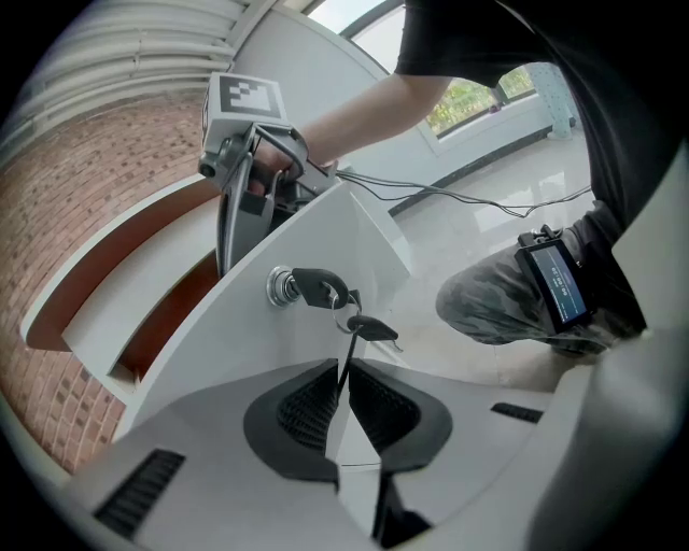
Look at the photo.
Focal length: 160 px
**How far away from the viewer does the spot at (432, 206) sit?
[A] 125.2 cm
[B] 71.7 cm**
A

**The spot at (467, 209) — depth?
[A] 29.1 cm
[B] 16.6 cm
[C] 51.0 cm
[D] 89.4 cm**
D

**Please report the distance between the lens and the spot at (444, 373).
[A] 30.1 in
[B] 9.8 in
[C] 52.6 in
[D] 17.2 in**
D

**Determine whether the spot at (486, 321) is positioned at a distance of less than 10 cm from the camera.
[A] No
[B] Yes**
A

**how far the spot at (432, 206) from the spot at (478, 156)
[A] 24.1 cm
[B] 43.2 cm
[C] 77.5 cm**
C

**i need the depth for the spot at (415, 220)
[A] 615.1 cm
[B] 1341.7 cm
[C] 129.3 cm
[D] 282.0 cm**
C

